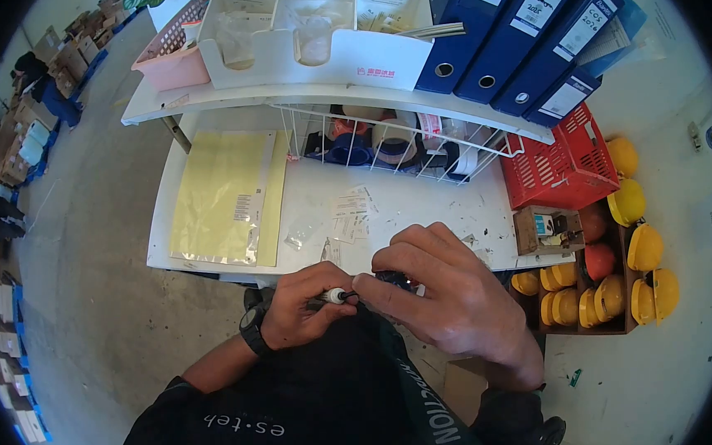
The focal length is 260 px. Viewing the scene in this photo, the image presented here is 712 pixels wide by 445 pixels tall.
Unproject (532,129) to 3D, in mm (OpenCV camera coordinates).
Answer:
(347, -187, 390)

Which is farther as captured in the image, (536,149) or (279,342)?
(536,149)

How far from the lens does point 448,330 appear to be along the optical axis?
0.471ft

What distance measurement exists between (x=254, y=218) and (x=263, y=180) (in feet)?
0.282

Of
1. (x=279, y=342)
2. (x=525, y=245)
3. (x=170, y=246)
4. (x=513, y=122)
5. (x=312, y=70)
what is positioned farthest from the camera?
(x=525, y=245)

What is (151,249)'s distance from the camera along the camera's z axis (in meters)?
0.429

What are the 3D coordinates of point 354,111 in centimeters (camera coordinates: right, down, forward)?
(-0.4, -24.3, 51.9)

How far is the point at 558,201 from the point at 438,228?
1.584 feet

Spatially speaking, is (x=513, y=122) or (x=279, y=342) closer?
(x=279, y=342)

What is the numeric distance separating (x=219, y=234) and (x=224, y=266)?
0.068 meters

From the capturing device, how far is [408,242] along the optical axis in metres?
0.173

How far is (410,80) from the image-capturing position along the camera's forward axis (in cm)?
33.5

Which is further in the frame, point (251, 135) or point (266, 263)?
point (251, 135)

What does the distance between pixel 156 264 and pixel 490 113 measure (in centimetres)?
73.0

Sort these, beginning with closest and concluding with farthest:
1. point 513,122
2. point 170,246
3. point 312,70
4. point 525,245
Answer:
point 312,70 < point 513,122 < point 170,246 < point 525,245

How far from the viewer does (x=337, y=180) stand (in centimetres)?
54.4

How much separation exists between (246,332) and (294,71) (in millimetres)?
348

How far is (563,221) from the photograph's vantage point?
0.517 metres

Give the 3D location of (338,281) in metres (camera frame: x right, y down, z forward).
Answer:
(-0.018, 0.058, 0.245)

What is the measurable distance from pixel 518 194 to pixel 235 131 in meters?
0.727

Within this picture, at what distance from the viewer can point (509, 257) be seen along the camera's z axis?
55.0 cm

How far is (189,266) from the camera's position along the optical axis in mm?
445

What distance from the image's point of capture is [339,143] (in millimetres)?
504
